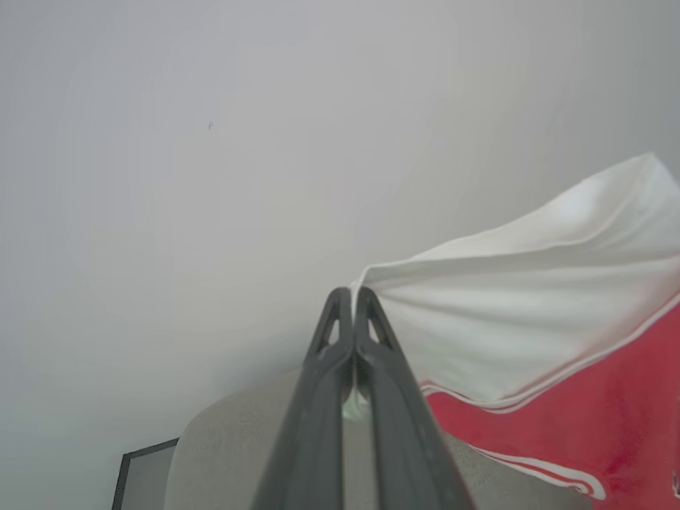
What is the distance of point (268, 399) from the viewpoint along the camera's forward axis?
1.590 feet

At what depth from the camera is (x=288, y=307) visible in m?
0.578

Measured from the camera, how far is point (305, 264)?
1.726 ft

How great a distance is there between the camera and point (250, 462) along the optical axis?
0.425 m

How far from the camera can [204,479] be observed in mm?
425

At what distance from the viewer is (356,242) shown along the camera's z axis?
51.3 centimetres

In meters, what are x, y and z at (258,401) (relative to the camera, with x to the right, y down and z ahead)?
(-0.113, 0.202, 0.486)

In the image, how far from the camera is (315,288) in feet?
1.843

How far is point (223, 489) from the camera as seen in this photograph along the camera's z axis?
1.349 feet

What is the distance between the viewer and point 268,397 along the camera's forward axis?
1.601 feet
